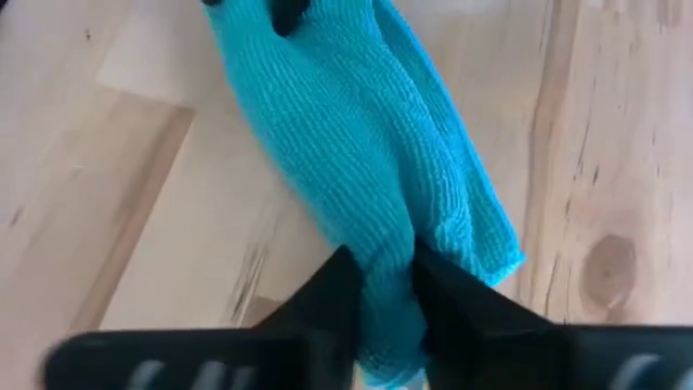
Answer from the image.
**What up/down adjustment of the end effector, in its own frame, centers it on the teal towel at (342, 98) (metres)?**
For the arm to point straight at the teal towel at (342, 98), its up/down shift in gripper coordinates is 0.046 metres up.

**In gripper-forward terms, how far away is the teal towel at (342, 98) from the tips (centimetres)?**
The along-axis distance from the fingertips to the teal towel at (342, 98) works out to 0.9 centimetres.

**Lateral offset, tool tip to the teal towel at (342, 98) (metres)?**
The left/right displacement of the teal towel at (342, 98) relative to the tool tip is 0.013 metres left.

